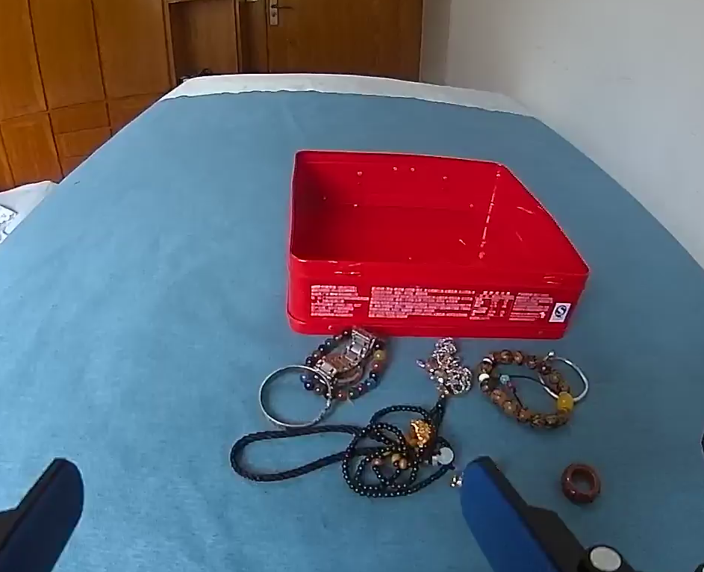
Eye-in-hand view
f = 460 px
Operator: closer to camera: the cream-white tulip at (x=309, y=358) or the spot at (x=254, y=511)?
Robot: This photo doesn't show any cream-white tulip.
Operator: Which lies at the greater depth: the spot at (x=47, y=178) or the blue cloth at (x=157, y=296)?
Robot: the spot at (x=47, y=178)
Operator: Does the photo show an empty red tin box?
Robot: yep
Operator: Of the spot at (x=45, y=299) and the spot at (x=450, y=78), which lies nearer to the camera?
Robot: the spot at (x=45, y=299)
